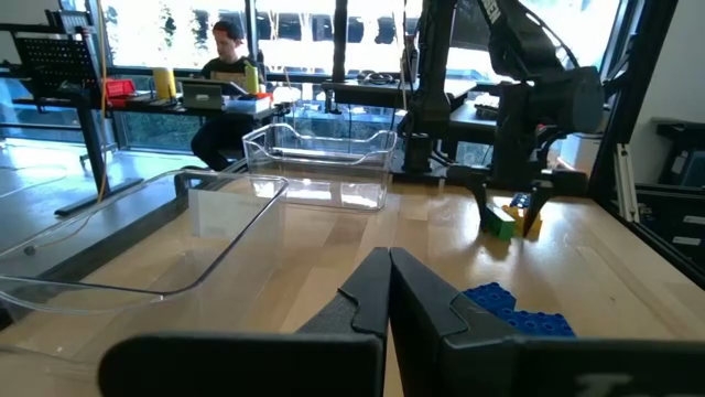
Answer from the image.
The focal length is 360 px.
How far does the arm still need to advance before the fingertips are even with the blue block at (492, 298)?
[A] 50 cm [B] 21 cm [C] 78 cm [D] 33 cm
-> B
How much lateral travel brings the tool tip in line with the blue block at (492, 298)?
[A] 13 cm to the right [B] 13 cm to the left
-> A
